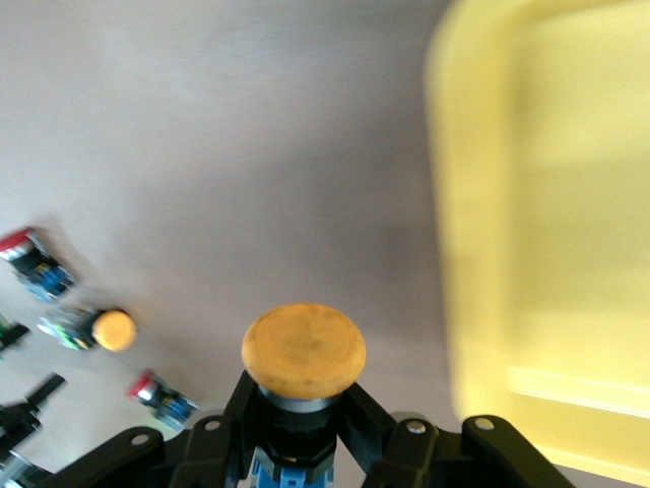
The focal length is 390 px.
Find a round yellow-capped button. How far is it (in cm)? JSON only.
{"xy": [303, 350], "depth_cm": 12.0}
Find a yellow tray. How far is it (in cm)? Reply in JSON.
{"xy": [538, 85], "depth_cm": 15.9}
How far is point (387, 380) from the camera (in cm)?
30.2
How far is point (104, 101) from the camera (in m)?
0.26
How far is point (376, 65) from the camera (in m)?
0.18
